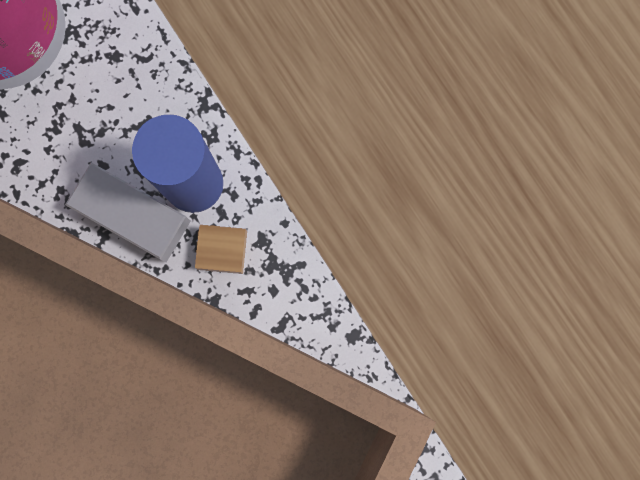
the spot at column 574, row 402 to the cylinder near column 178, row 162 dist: 93.4 cm
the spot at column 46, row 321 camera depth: 44.8 cm
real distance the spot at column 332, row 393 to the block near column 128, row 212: 14.1 cm
